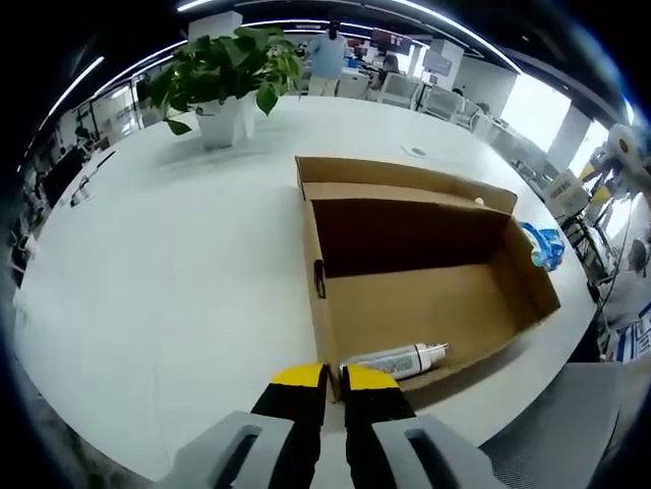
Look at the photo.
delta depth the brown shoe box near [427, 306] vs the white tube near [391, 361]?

67 mm, approximately.

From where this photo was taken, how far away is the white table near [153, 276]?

Close to 206 mm.

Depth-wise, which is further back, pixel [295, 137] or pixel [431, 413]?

pixel [295, 137]

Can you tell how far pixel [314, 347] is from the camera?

Around 194 mm.

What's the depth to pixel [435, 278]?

255 mm or so.

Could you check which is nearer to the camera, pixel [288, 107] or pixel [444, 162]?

It looks like pixel [444, 162] is nearer.

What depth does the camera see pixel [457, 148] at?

Depth: 600 mm.

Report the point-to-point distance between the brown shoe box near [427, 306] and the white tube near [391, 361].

I get 96 mm.

